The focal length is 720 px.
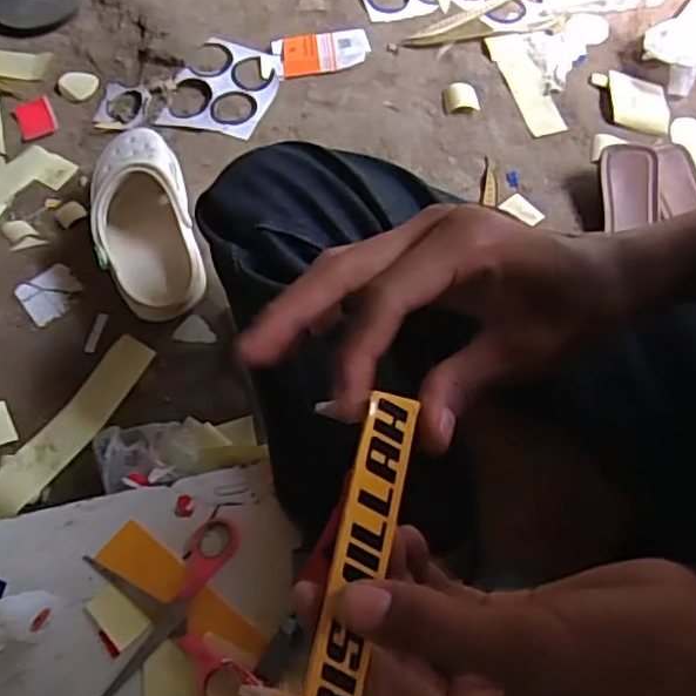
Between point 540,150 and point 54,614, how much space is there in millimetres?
668

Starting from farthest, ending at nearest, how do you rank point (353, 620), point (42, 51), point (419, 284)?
point (42, 51), point (419, 284), point (353, 620)

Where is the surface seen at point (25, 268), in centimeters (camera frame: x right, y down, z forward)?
(-35.1, -8.8, 78.0)

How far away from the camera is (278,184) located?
52.1 centimetres

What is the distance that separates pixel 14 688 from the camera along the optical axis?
486 mm

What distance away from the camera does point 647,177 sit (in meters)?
0.764

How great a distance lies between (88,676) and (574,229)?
2.055 ft

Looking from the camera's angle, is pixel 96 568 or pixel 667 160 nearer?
pixel 96 568

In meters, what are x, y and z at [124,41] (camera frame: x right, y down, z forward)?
(-0.291, -0.400, 0.925)

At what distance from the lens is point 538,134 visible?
83.4 cm

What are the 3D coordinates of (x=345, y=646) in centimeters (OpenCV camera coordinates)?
(-0.1, 9.9, 24.1)

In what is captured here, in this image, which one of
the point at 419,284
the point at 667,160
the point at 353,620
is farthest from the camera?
the point at 667,160

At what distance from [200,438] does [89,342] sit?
15.6cm

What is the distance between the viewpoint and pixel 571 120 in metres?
0.843

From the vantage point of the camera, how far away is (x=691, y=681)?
0.750 ft

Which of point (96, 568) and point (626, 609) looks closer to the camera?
point (626, 609)

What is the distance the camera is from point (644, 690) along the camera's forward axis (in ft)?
0.746

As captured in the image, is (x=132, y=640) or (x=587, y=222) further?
(x=587, y=222)

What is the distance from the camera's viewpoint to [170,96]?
2.878ft

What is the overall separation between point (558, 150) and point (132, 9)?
581 mm

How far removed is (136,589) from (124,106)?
625 mm

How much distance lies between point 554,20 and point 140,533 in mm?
794

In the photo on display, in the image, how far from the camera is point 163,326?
710mm
